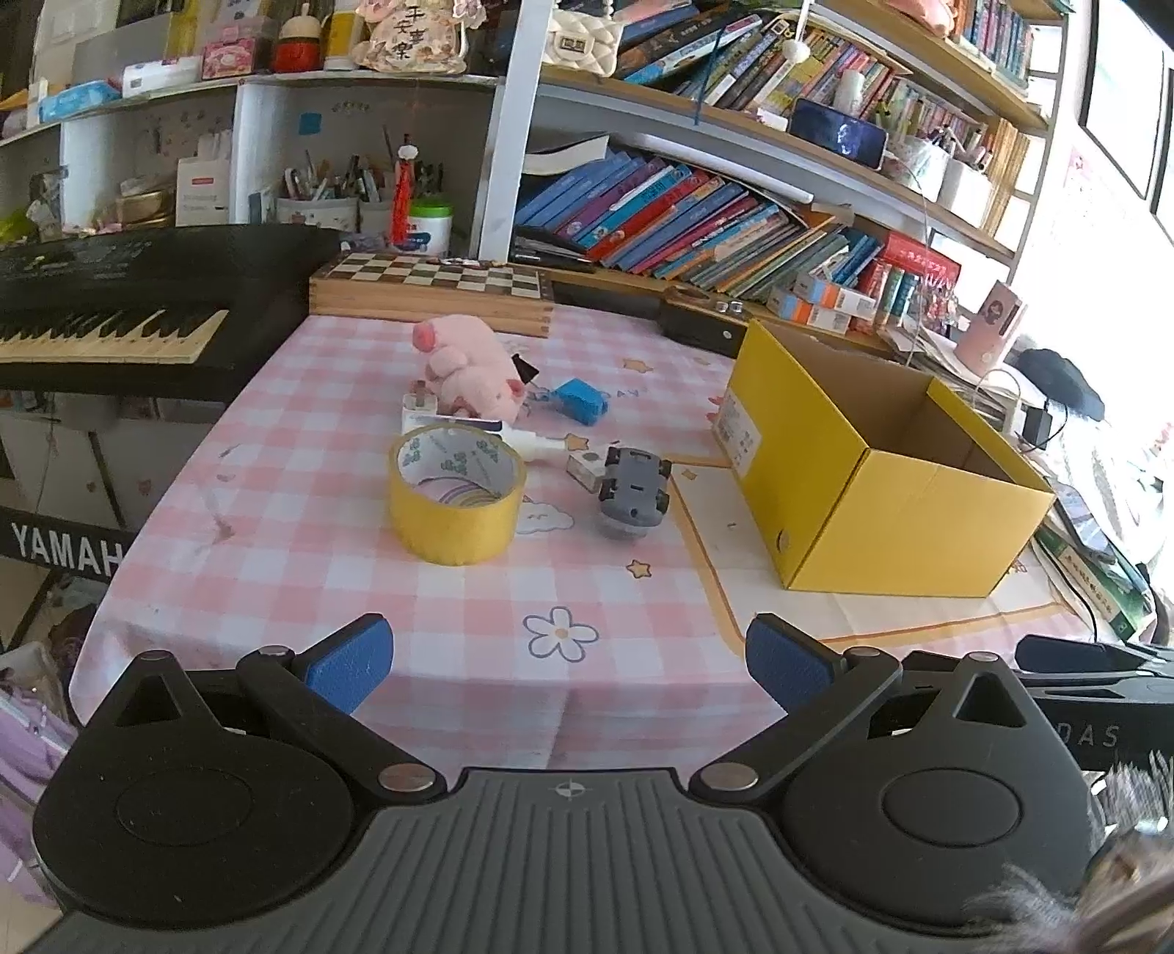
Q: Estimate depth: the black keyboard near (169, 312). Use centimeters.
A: 47.6 centimeters
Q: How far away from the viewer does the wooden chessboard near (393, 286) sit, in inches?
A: 22.0 inches
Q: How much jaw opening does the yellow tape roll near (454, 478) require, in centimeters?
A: 7.6 centimeters
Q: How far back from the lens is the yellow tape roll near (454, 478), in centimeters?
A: 37.6 centimeters
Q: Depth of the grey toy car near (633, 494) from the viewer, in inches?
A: 13.1 inches
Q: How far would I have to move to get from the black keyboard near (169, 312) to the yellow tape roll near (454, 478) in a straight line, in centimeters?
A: 42.8 centimeters
